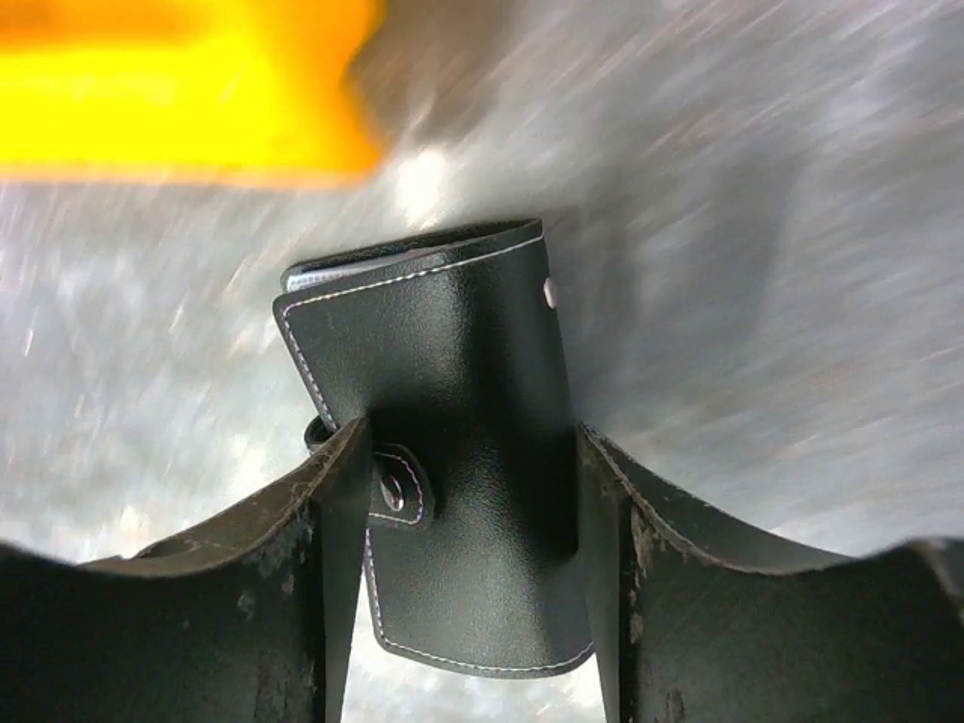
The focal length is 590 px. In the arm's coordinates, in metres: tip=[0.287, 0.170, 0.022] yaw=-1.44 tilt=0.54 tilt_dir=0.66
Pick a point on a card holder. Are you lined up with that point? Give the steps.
Card holder: at (439, 454)
Going straight down, the gripper lands at: (471, 433)
Gap right in the picture: about -0.004 m
Gap up in the picture: about 0.001 m
Picture right, in the arm's axes = (cos(yaw), sin(yaw)) = (cos(-1.44), sin(-1.44)) = (0.130, -0.991)
Picture up, in the arm's axes = (-sin(yaw), cos(yaw)) = (0.991, 0.130)
Move = gap right * picture right + gap up * picture up = -0.004 * (0.130, -0.991) + 0.001 * (0.991, 0.130) = (0.000, 0.004) m
Target = tip + move = (0.287, 0.170) + (0.000, 0.004) = (0.287, 0.174) m
Distance to move = sqrt(0.000^2 + 0.004^2) = 0.004 m
Lined up (within 0.02 m)? 0.004 < 0.02, so yes
